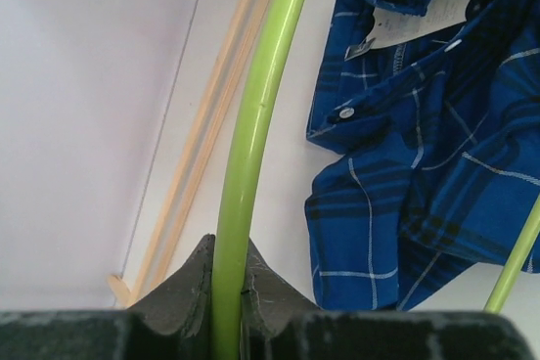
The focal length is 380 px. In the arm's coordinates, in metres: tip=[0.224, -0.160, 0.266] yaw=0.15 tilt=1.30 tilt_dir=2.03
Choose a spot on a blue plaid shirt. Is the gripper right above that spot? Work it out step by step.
Blue plaid shirt: at (431, 117)
Where the gripper would land: (448, 273)
Error right in the picture ≈ 0.020 m (measured parallel to the ground, though from here the point appears left of the landing spot)
Error up in the picture ≈ 0.116 m
Picture right, in the arm's axes = (cos(yaw), sin(yaw)) = (cos(0.15), sin(0.15)) = (0.989, 0.149)
Picture up, in the arm's axes = (-sin(yaw), cos(yaw)) = (-0.149, 0.989)
Move = error right × picture right + error up × picture up = 0.020 × (0.989, 0.149) + 0.116 × (-0.149, 0.989) = (0.002, 0.118) m
Goal = tip + move = (0.224, -0.160) + (0.002, 0.118) = (0.226, -0.042) m
Distance to move = √(0.002² + 0.118²) = 0.118 m
Lined up (within 0.02 m)? 0.118 ≥ 0.02, so no
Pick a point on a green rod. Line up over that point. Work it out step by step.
Green rod: at (258, 98)
Where the gripper would land: (448, 273)
Error right in the picture ≈ 0.057 m (measured parallel to the ground, though from here the point appears left of the landing spot)
Error up in the picture ≈ 0.024 m
Picture right, in the arm's axes = (cos(yaw), sin(yaw)) = (cos(0.15), sin(0.15)) = (0.989, 0.149)
Picture up, in the arm's axes = (-sin(yaw), cos(yaw)) = (-0.149, 0.989)
Move = error right × picture right + error up × picture up = 0.057 × (0.989, 0.149) + 0.024 × (-0.149, 0.989) = (0.053, 0.032) m
Goal = tip + move = (0.224, -0.160) + (0.053, 0.032) = (0.277, -0.128) m
Distance to move = √(0.053² + 0.032²) = 0.062 m
Already lined up (within 0.02 m)? 0.062 ≥ 0.02, so no
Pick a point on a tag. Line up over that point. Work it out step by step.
Tag: at (395, 27)
Where the gripper would land: (448, 273)
Error right in the picture ≈ -0.001 m
Error up in the picture ≈ 0.222 m
Picture right, in the arm's axes = (cos(yaw), sin(yaw)) = (cos(0.15), sin(0.15)) = (0.989, 0.149)
Picture up, in the arm's axes = (-sin(yaw), cos(yaw)) = (-0.149, 0.989)
Move = error right × picture right + error up × picture up = -0.001 × (0.989, 0.149) + 0.222 × (-0.149, 0.989) = (-0.034, 0.219) m
Goal = tip + move = (0.224, -0.160) + (-0.034, 0.219) = (0.190, 0.059) m
Distance to move = √((-0.034)² + 0.219²) = 0.222 m
Already lined up (within 0.02 m)? 0.222 ≥ 0.02, so no
